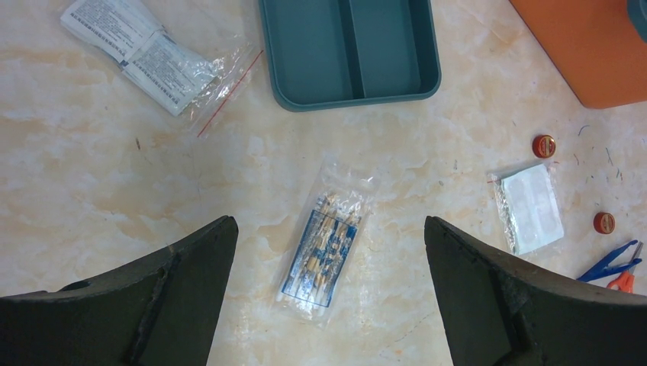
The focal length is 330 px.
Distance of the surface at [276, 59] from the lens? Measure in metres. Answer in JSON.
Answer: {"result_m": 0.282}
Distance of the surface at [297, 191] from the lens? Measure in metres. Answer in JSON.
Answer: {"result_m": 0.288}
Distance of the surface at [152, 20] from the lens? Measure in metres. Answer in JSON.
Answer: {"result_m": 0.251}
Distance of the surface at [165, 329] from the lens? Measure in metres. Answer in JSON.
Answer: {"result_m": 0.086}
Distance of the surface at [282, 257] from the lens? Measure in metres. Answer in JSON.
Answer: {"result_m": 0.283}
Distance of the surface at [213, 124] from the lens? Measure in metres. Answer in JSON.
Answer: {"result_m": 0.269}
